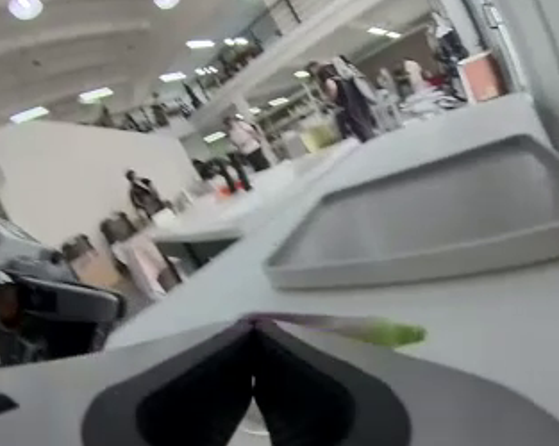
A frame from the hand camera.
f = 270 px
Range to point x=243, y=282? 15.5 inches from the camera.
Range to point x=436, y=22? 104.7 inches from the camera.
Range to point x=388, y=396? 2.4 inches from the camera.
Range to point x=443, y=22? 101.9 inches from the camera.
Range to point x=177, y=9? 168.2 inches from the camera.
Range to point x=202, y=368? 2.9 inches from the camera.
